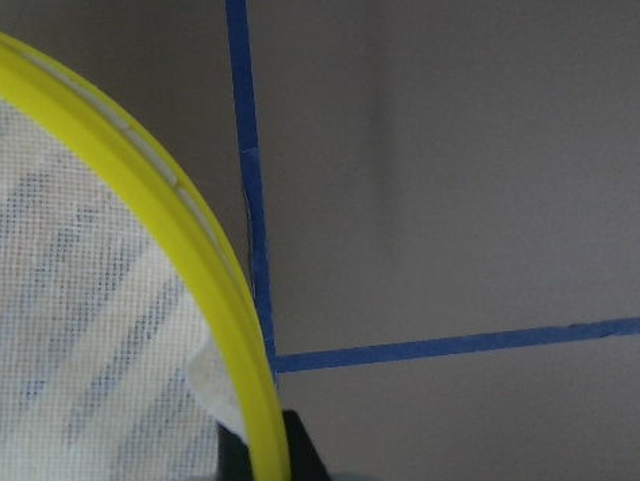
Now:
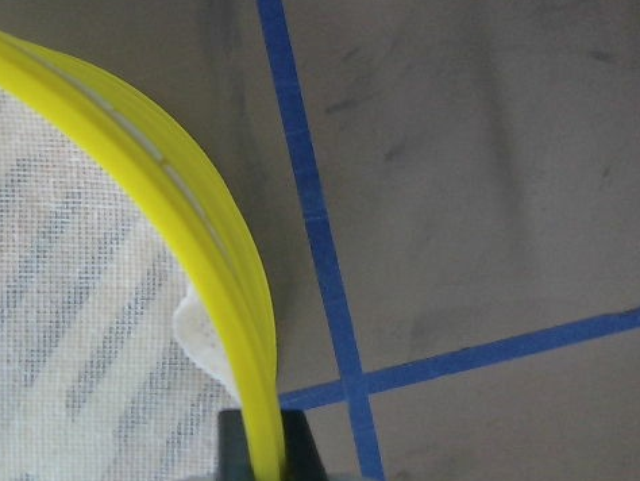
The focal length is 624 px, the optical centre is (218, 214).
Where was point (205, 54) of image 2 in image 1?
out of view
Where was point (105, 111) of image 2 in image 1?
moved
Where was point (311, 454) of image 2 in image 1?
on the gripper
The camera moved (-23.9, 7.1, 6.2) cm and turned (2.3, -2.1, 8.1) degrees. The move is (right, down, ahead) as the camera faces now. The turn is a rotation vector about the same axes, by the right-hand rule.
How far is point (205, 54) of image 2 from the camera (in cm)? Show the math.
Same point in image 1: out of view, so can't triangulate
Depth ≈ 25.1 cm
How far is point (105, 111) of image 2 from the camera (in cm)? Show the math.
Same point in image 1: it moved, so can't triangulate
Depth ≈ 13.1 cm
